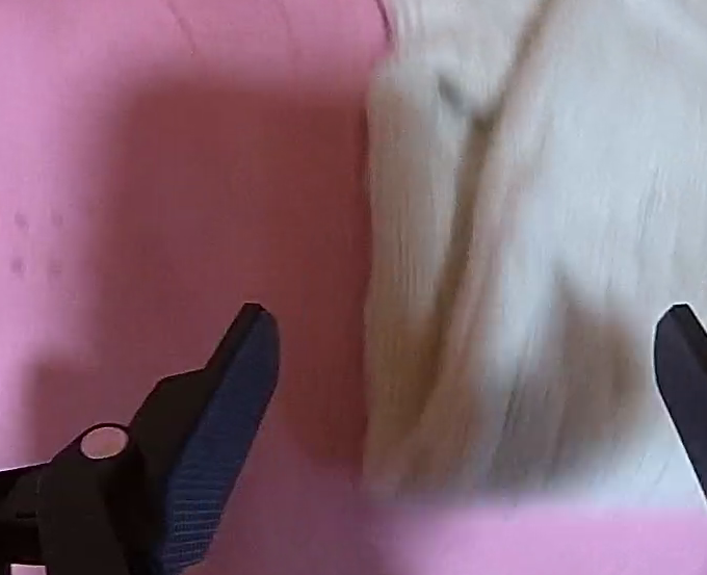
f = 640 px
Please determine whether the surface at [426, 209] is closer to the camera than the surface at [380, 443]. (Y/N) N
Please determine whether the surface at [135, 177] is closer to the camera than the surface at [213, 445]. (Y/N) N
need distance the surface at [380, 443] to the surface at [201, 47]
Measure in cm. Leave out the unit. 12.4
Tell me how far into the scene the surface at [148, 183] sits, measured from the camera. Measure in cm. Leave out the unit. 16.0
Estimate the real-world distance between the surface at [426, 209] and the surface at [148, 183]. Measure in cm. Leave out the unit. 8.0
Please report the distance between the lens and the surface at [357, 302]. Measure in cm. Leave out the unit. 17.5
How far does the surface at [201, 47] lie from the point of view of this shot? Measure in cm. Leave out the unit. 18.1
